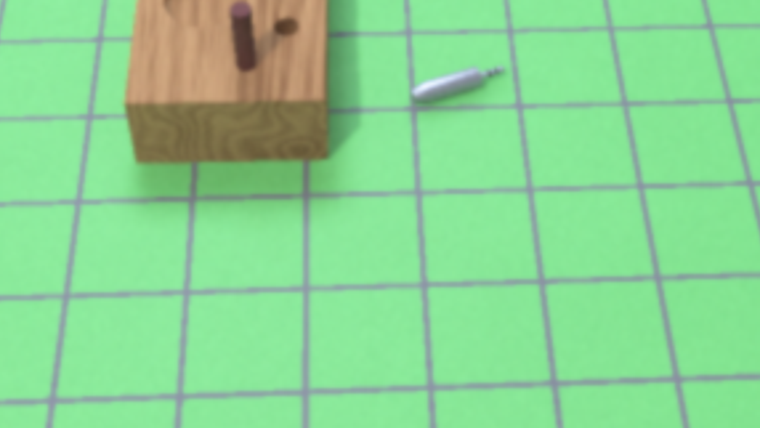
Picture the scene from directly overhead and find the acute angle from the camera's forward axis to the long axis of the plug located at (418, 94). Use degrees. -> 68
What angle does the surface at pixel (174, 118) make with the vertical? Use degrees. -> 0
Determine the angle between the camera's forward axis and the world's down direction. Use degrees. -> 38
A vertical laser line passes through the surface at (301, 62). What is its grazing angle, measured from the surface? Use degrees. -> 90
